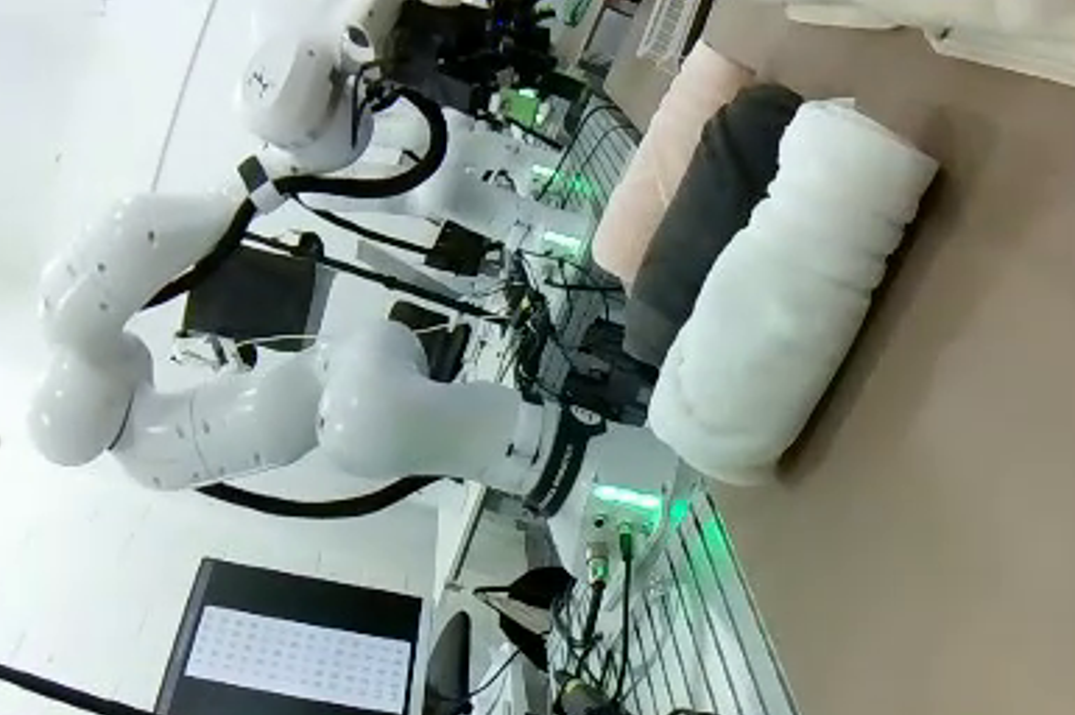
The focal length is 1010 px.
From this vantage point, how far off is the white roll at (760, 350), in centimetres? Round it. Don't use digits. fifty-two centimetres
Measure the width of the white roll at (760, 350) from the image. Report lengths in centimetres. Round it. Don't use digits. eight centimetres
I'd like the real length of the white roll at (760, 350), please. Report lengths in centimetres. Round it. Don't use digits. twenty-one centimetres
